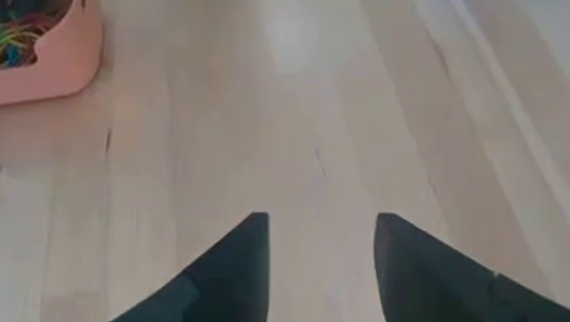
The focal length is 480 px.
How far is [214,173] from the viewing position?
36.3 cm

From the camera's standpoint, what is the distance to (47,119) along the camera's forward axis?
400 millimetres

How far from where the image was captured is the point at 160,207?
0.350 meters

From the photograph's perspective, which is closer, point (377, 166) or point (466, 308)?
point (466, 308)

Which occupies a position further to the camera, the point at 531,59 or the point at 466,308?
the point at 531,59

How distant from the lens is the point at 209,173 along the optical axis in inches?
14.30

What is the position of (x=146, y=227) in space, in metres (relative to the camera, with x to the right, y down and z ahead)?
(-0.100, 0.048, 0.341)

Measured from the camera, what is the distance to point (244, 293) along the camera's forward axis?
0.077 m

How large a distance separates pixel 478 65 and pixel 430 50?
0.042 meters

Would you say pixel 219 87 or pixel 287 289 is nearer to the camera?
pixel 287 289

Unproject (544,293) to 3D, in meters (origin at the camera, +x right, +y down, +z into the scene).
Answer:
(0.165, 0.084, 0.303)

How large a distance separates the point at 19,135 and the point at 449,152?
34.9cm

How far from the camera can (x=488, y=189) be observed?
344 mm

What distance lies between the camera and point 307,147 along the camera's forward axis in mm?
372

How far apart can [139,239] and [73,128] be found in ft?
0.409

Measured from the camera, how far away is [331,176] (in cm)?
35.7

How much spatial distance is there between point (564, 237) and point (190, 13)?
0.369 m

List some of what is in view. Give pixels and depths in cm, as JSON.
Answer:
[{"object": "bin", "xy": [5, 76], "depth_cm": 36.8}]
